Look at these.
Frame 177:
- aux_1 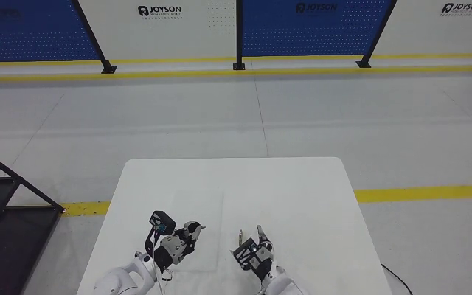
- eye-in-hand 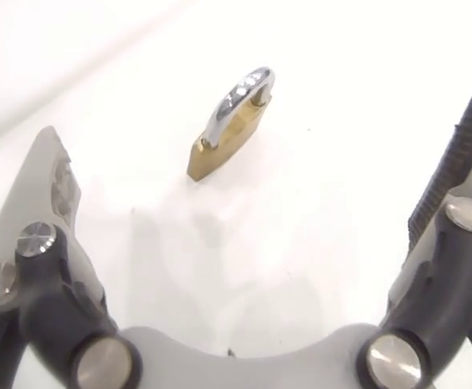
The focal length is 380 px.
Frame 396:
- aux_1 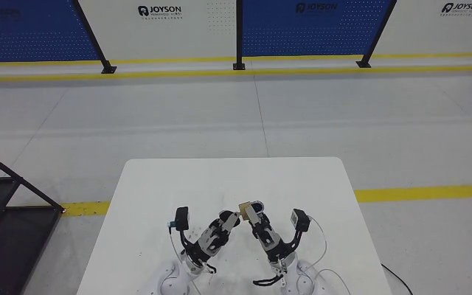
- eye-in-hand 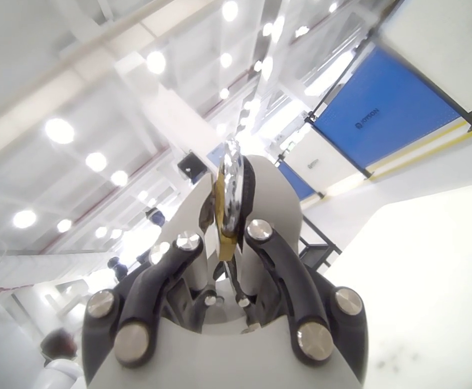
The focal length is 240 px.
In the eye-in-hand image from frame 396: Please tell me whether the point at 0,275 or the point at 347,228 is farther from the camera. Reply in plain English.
Ranking the point at 0,275 and the point at 347,228 by depth, the farther comes out as the point at 0,275.
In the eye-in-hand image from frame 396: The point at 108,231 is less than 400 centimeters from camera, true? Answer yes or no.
No
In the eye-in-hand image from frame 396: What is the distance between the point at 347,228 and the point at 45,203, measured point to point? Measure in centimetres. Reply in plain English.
Measured in 3D, the distance from the point at 347,228 to the point at 45,203 is 452.9 centimeters.
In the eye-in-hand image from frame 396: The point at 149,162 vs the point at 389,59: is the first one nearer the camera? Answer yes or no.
No
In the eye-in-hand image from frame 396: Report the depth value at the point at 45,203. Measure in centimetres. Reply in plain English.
The point at 45,203 has a depth from the camera of 387.2 centimeters.
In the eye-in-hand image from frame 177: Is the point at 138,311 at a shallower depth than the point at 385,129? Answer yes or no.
Yes
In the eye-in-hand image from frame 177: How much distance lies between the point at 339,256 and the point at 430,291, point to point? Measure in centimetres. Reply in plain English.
A string stretched from the point at 339,256 to the point at 430,291 would measure 12.4 centimeters.
